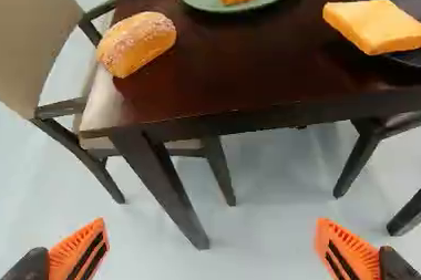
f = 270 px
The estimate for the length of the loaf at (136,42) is 0.130 metres.
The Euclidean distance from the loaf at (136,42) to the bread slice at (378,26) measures 0.341 metres.
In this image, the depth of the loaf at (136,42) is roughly 0.404 metres.
